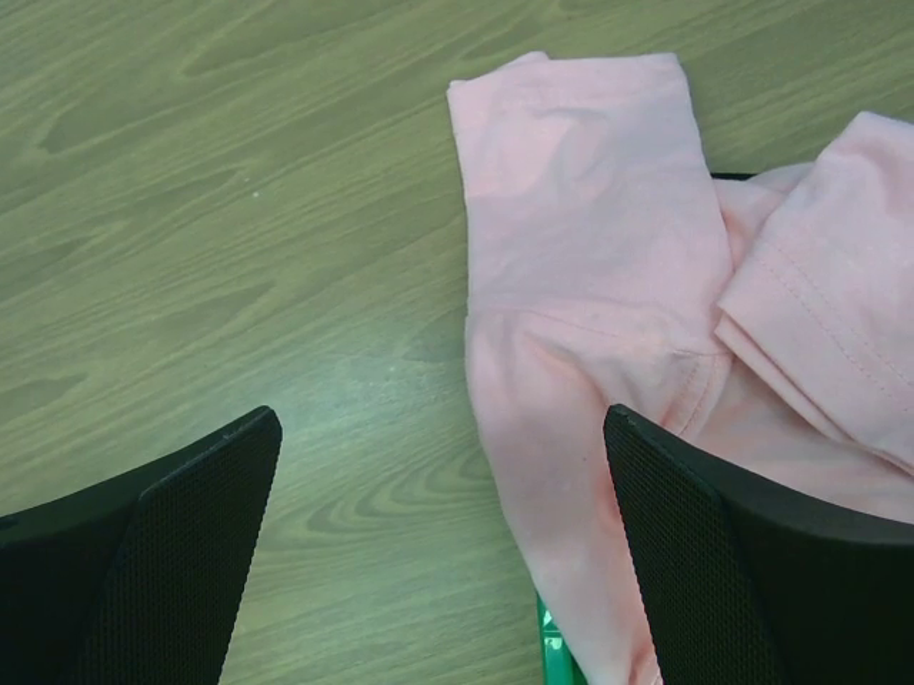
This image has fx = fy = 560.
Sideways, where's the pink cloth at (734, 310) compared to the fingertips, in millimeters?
right 94 mm

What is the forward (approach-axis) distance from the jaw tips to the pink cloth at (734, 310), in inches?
about 1.7 in

